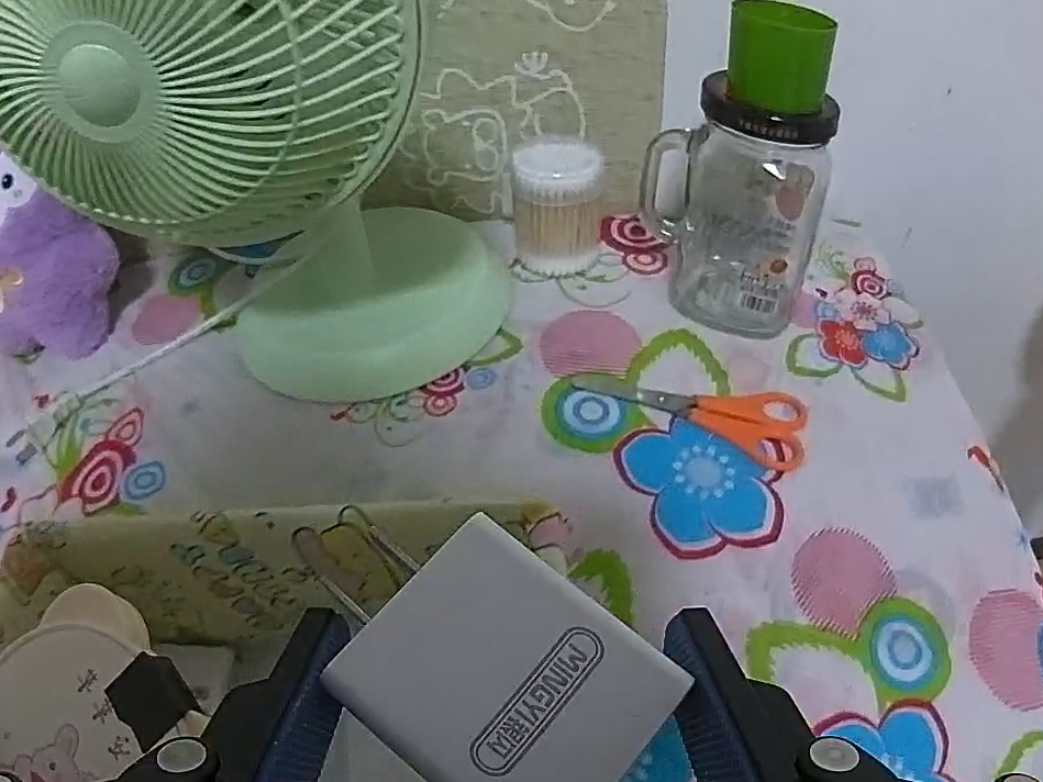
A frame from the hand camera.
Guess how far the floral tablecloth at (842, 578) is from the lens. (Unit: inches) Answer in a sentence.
The range from the camera to the floral tablecloth at (842, 578) is 10.9 in.
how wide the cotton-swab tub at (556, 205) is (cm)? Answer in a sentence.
The cotton-swab tub at (556, 205) has a width of 5.2 cm.
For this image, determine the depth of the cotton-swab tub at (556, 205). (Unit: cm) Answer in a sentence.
From the viewpoint of this photo, the cotton-swab tub at (556, 205) is 38.1 cm away.
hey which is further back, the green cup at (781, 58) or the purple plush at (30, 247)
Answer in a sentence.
Of the green cup at (781, 58) and the purple plush at (30, 247), the one sitting further away is the purple plush.
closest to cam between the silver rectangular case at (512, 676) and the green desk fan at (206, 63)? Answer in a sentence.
Comparing the silver rectangular case at (512, 676) and the green desk fan at (206, 63), the smaller distance from the camera belongs to the silver rectangular case.
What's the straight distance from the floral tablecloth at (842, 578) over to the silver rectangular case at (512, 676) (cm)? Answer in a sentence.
The segment joining the floral tablecloth at (842, 578) and the silver rectangular case at (512, 676) has a length of 23.6 cm.
